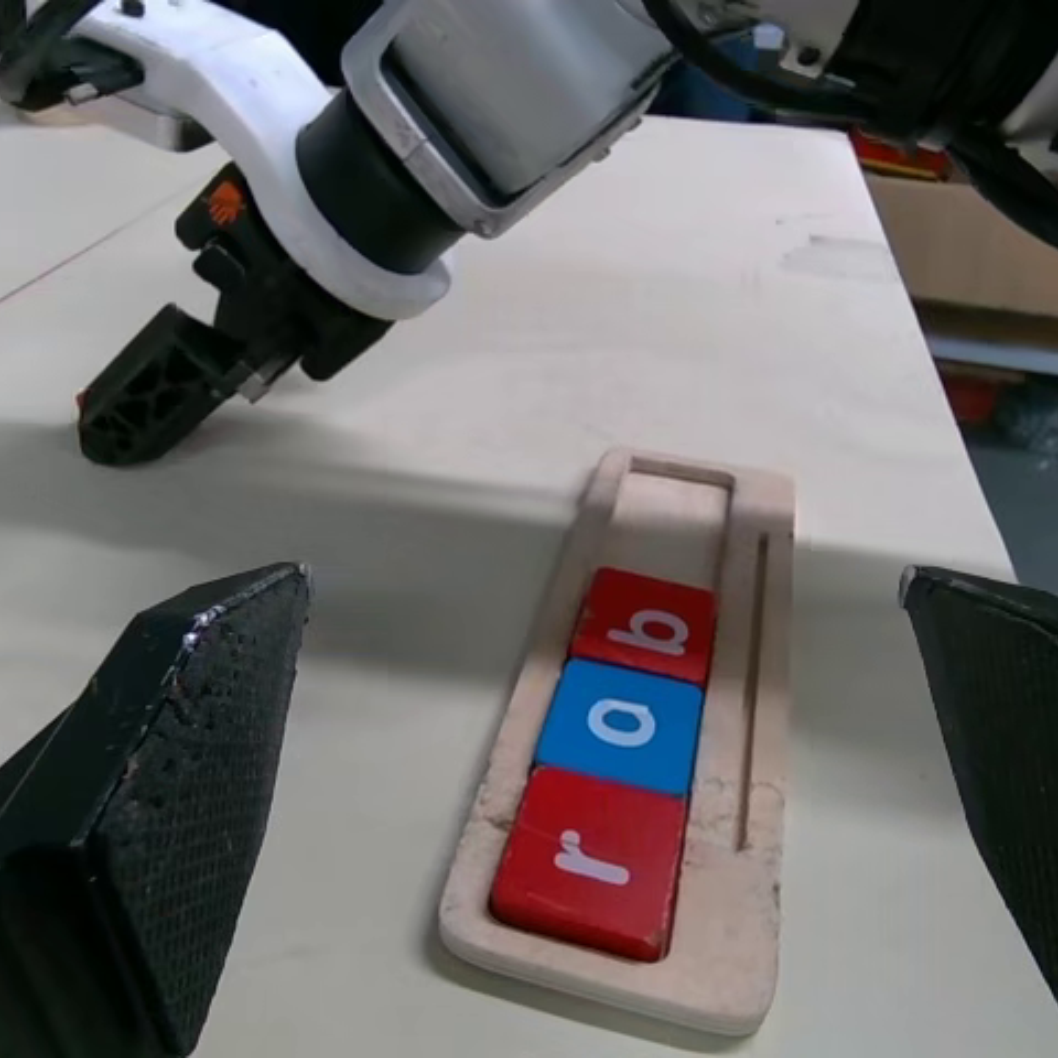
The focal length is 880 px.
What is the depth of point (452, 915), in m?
0.155
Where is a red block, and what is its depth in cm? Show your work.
Location: (589, 865)
Edges: (510, 842), (675, 883)
Size in the image = sqrt((675 - 510)^2 + (883 - 842)^2) = 170 px
Actual size: about 3.1 cm
Depth = focal length * actual size / size in the image = 880 * 3.1 / 170 = 16.0 cm
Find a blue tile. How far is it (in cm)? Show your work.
Location: (620, 726)
Edges: (553, 709), (694, 742)
Size in the image = sqrt((694 - 553)^2 + (742 - 709)^2) = 145 px
Actual size: about 3.1 cm
Depth = focal length * actual size / size in the image = 880 * 3.1 / 145 = 18.8 cm
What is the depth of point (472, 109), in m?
0.200
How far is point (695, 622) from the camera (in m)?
0.212
